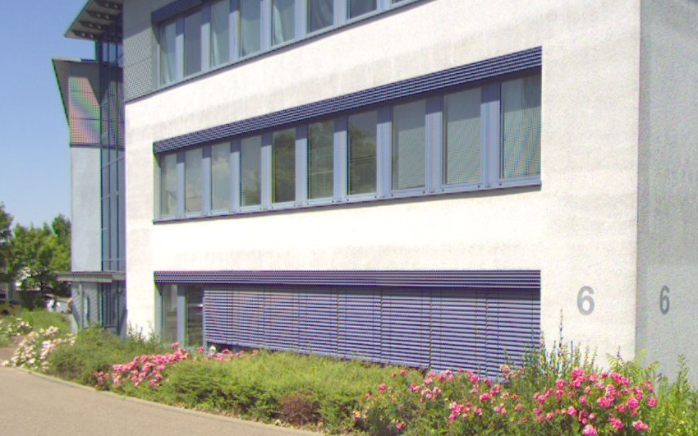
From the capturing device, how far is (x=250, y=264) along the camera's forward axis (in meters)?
18.0

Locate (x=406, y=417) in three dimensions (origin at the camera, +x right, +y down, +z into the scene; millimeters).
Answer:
(657, 2207, 9221)

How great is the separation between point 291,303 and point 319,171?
2.69 metres

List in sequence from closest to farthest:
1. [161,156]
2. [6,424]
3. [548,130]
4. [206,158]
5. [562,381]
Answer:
[562,381] < [6,424] < [548,130] < [206,158] < [161,156]

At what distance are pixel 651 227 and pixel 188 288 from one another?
1250 cm

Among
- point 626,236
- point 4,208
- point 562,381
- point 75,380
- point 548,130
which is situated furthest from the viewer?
point 4,208

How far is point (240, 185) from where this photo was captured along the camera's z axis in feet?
61.1

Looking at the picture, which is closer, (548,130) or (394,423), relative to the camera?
(394,423)

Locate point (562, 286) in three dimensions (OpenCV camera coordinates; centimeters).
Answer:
(312, 95, 1172)

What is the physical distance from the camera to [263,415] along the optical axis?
1076 centimetres

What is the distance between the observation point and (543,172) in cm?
1210

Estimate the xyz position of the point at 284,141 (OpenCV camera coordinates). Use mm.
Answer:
(-1512, -1719, 19645)

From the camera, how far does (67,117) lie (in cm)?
2999

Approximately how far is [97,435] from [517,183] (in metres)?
6.93

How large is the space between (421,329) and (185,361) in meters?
4.02

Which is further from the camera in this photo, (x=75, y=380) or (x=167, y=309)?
(x=167, y=309)

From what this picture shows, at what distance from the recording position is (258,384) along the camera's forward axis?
1082 centimetres

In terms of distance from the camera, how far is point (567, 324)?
1166cm

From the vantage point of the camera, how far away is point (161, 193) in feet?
70.5

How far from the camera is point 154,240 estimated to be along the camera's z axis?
2132 centimetres

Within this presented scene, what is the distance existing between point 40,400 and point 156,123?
32.7 ft

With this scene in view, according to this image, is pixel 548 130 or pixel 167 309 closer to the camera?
pixel 548 130

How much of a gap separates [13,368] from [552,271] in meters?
13.3
